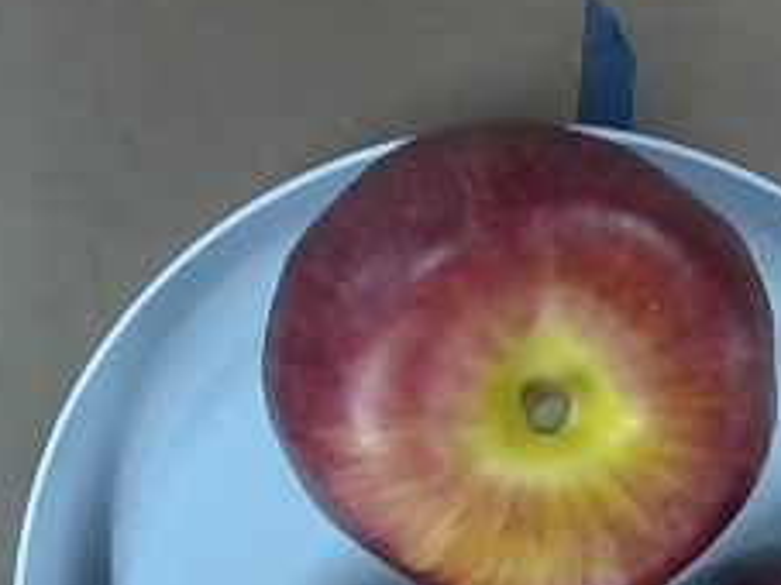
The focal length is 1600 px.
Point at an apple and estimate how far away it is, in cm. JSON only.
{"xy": [521, 356], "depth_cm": 22.3}
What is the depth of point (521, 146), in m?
0.235
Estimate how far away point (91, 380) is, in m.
0.275
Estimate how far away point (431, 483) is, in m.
0.226
